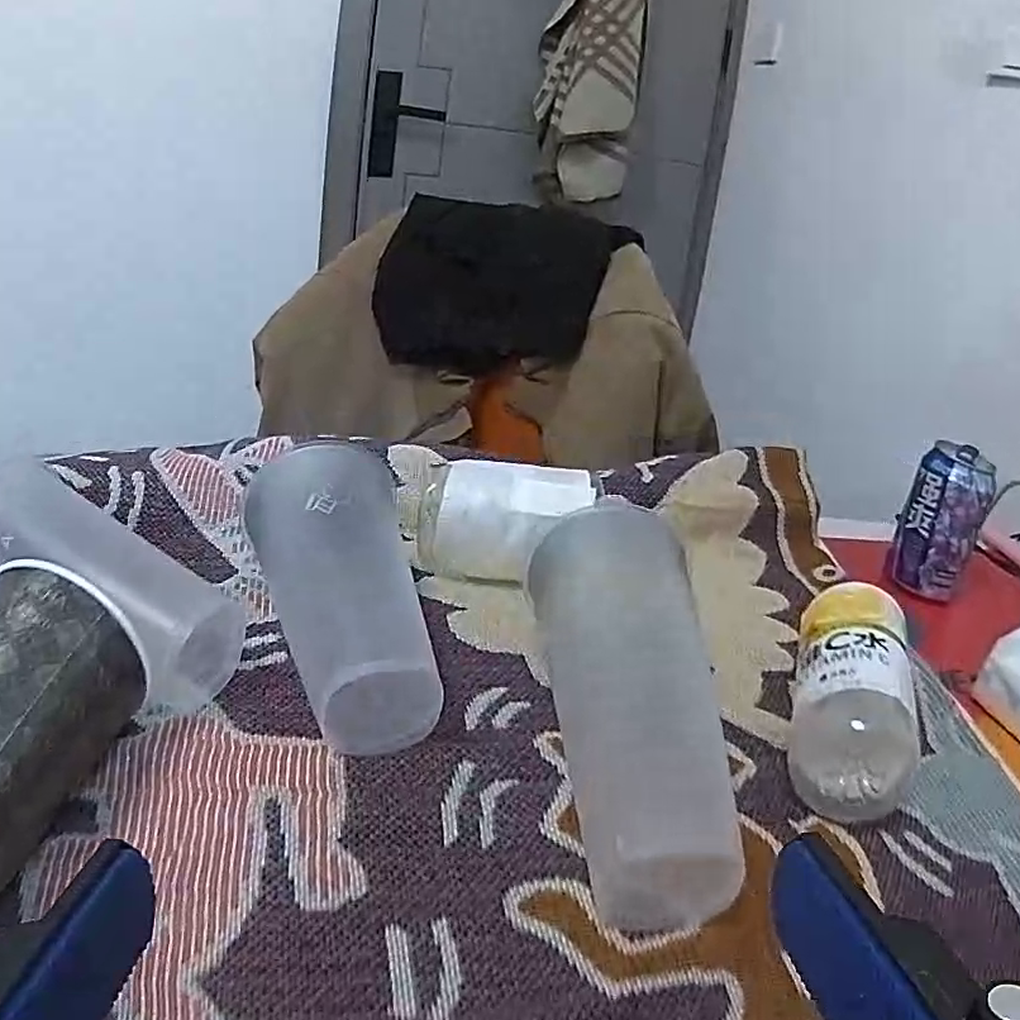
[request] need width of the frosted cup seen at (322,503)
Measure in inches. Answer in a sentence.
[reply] It measures about 2.7 inches.
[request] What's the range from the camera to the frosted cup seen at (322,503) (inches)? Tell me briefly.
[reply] Depth: 14.7 inches.
